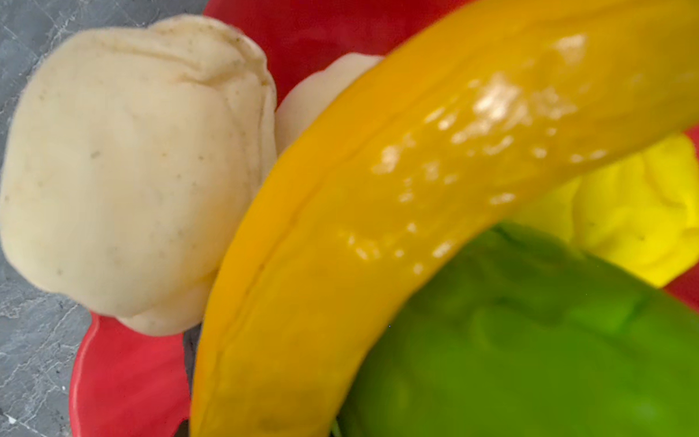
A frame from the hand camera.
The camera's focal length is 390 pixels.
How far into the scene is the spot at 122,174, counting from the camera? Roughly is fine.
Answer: 7 centimeters
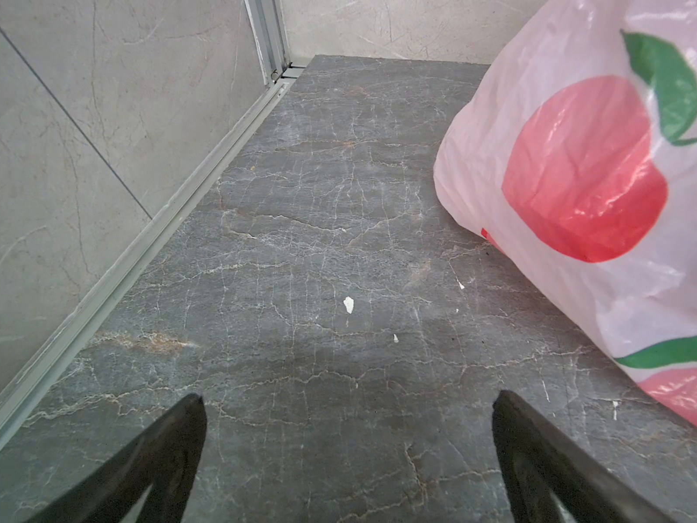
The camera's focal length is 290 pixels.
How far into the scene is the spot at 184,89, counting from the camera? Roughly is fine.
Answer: 31 centimeters
